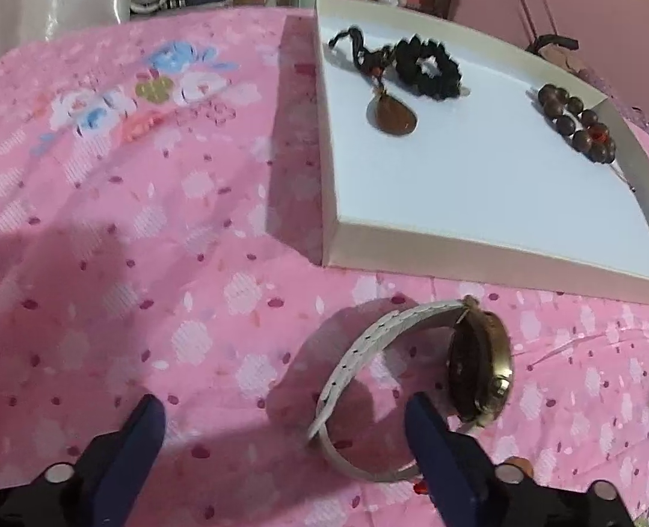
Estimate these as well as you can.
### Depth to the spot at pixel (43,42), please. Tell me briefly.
Roughly 0.236 m from the viewpoint.

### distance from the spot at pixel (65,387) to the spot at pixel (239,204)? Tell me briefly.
They're about 0.108 m apart.

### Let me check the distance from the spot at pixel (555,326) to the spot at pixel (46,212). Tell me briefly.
About 0.260 m, straight-line.

